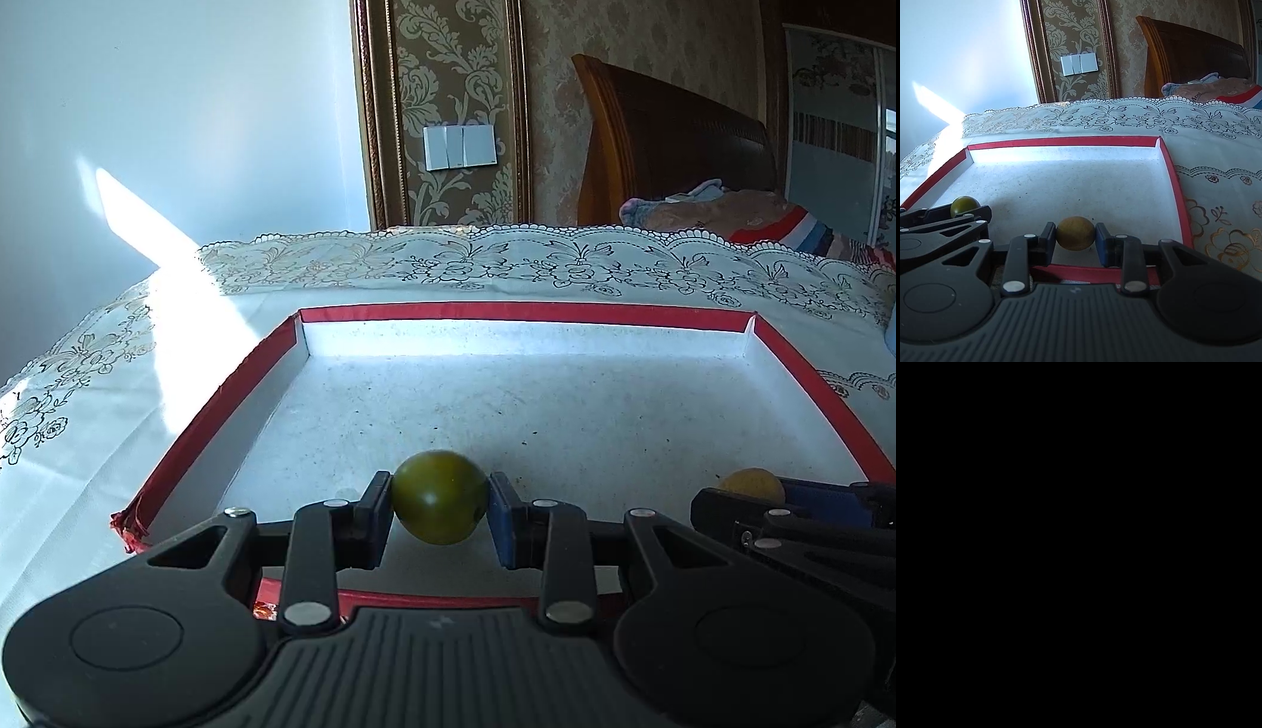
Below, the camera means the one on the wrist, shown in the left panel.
depth at the red-rimmed tray seen at 522,314 = 27.2 centimeters
depth at pixel 422,490 = 13.5 centimeters
depth at the green fruit seen at 439,496 = 13.3 centimeters
depth at pixel 320,124 = 71.0 centimeters
depth at pixel 106,170 = 53.9 centimeters
